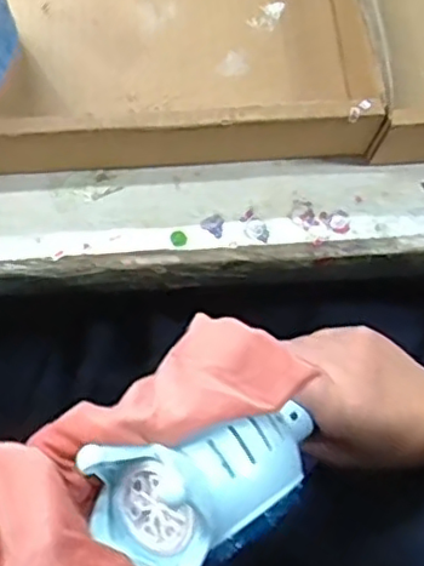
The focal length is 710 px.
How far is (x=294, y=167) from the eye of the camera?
462mm

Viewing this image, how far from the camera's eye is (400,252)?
45.2cm

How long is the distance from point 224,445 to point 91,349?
306 mm

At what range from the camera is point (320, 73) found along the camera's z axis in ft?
1.554

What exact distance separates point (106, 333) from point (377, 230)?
0.791 ft

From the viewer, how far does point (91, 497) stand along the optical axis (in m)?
0.303

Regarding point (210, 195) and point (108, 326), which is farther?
point (108, 326)

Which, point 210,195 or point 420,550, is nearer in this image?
point 420,550

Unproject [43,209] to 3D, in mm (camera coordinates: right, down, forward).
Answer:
(-110, -48, 449)

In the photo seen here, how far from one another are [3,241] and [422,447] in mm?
275

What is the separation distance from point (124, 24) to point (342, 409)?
300 millimetres

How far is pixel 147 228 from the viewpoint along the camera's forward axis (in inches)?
17.69

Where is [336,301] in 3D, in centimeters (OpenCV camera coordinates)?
(9.6, 1.3, 56.6)

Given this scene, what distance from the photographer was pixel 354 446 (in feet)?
1.334

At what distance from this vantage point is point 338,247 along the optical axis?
0.451 m

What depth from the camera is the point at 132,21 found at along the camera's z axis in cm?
48.8

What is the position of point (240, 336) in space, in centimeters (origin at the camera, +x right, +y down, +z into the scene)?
(1.2, 2.2, 30.8)

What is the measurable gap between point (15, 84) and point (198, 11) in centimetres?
14.1

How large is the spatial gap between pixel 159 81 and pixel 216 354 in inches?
9.45

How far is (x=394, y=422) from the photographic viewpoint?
0.403 metres

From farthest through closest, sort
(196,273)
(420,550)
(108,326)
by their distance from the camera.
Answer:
(108,326) > (196,273) > (420,550)

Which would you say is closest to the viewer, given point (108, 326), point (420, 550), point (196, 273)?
point (420, 550)

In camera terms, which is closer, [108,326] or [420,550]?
[420,550]
